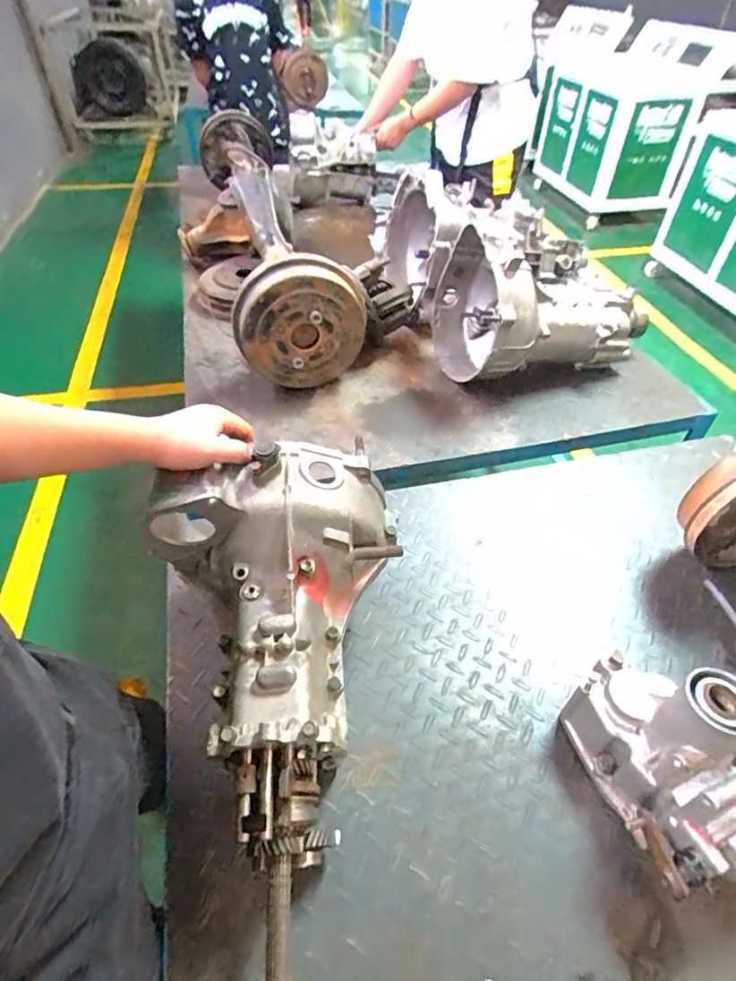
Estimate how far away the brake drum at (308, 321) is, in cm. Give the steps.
Edge pixels: (231, 321), (367, 321)
True span ≈ 27.9 cm
Span in pixels = 367 − 231 = 136 px
Focal length ≈ 510 px
Depth = focal length × true span ÷ span in pixels = 510 × 27.9 ÷ 136 = 104.6 cm
